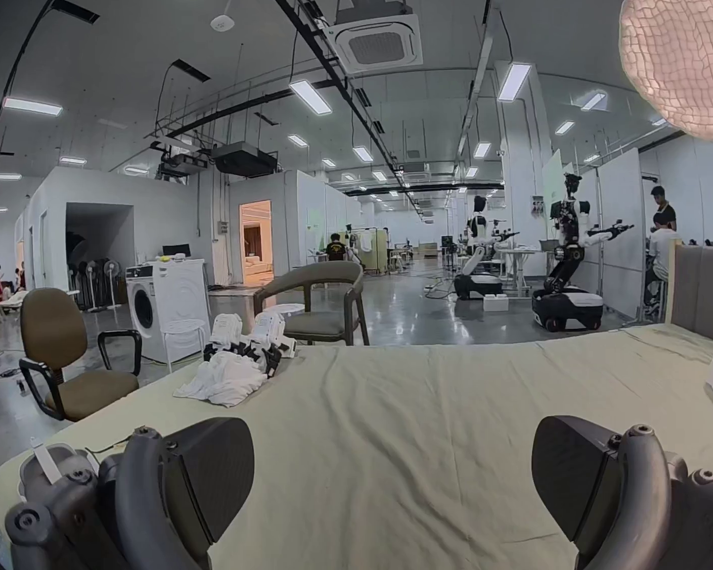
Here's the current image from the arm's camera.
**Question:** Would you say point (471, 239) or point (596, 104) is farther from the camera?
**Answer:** Point (596, 104)

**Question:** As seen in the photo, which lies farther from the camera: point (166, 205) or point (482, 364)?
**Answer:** Point (166, 205)

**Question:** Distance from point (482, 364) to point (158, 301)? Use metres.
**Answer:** 2.37 meters

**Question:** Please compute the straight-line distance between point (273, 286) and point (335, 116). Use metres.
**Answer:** 6.46 meters

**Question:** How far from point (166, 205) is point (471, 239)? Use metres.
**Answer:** 7.19 meters

